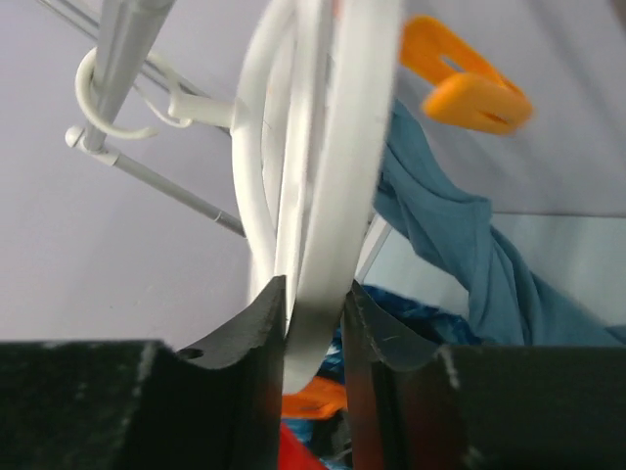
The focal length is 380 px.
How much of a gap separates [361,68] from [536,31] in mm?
289

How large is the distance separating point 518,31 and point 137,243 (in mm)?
622

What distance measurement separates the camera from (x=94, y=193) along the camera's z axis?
0.627 m

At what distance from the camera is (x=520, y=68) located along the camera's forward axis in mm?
336

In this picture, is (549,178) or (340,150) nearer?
(340,150)

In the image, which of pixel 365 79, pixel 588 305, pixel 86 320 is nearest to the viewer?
pixel 365 79

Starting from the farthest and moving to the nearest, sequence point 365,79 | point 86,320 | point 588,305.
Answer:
1. point 86,320
2. point 588,305
3. point 365,79

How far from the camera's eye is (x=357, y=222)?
0.376 ft

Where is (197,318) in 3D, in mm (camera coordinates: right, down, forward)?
(-217, 137, 740)

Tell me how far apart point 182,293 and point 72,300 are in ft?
0.577

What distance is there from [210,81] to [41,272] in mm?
404

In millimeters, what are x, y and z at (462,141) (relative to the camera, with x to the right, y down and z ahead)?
(185, -129, 460)

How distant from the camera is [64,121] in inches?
23.55

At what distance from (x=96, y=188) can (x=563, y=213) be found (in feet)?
2.318

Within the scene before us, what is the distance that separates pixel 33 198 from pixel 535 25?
681 millimetres

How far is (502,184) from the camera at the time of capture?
0.507m

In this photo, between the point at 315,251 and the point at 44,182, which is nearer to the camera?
the point at 315,251

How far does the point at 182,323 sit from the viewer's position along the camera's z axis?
0.727m

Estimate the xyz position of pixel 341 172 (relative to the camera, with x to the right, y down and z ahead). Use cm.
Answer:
(0.9, -2.1, 11.0)

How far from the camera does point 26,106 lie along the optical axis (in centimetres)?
57.3

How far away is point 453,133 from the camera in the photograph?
454 mm

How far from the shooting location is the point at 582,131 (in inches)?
14.57

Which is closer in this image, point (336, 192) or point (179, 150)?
point (336, 192)
